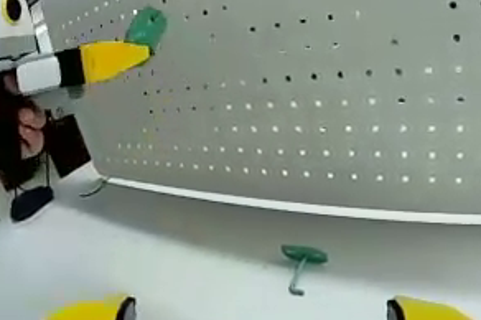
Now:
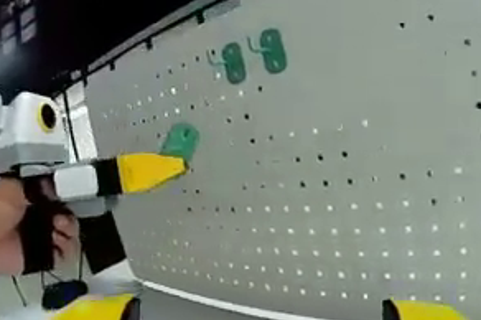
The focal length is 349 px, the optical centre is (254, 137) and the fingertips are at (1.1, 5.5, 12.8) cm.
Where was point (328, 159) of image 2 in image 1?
[291, 51]
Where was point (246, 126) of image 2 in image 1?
[203, 6]
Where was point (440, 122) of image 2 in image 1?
[410, 19]
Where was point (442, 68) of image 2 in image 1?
out of view
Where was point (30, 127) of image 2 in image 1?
out of view
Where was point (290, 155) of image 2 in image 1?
[252, 46]
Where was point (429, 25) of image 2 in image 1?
out of view
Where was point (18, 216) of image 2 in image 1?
out of view
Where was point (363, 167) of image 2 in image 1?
[327, 61]
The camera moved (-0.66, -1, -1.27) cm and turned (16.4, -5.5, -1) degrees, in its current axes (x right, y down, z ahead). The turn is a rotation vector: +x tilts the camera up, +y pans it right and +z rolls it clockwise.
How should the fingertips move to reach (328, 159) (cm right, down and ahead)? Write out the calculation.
In image 1: (291, 51)
Lens distortion: small
With the camera's turn undone = (291, 51) rotated by (-16.4, 5.5, 1) degrees = (325, 153)
Shift in y = 153 - 159 = -6 px, too small to triangulate
Depth by eye: about 33.1 cm
Right of the camera = (x - centre x) * depth / focal length = (328 - 254) * 33.1 / 349 = 7.0 cm
Down from the camera = (y - centre y) * depth / focal length = (159 - 137) * 33.1 / 349 = 2.1 cm
Offset = (right, down, depth) - fingertips = (7.0, 2.1, 33.1) - (1.1, 5.5, 12.8) = (5.9, -3.4, 20.3) cm
Between the fingers? no
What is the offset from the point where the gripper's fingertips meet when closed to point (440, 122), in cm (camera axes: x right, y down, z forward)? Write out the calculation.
In image 1: (410, 19)
Lens distortion: too large to triangulate
Depth by eye: about 26.4 cm
Right of the camera: about 15.6 cm
Down from the camera: about -1.3 cm
Offset = (right, down, depth) - fingertips = (15.6, -1.3, 26.4) - (1.1, 5.5, 12.8) = (14.5, -6.8, 13.6) cm
Between the fingers? no
